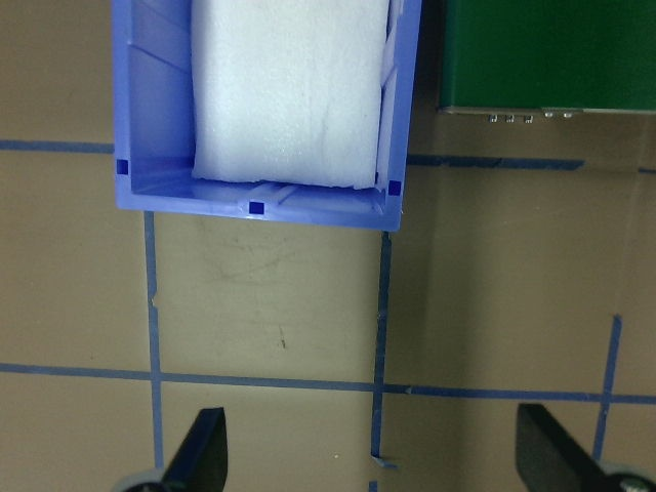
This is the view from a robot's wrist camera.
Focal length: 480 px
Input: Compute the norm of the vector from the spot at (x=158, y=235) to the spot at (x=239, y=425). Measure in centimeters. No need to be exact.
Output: 22 cm
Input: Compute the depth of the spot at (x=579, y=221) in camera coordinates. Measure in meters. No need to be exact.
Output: 0.46 m
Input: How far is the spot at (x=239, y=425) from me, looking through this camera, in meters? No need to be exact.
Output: 0.52 m
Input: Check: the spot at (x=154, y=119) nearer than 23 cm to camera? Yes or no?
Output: No
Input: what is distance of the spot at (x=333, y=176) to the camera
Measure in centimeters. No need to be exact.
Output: 43 cm
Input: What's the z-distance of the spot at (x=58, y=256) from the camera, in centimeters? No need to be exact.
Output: 49 cm
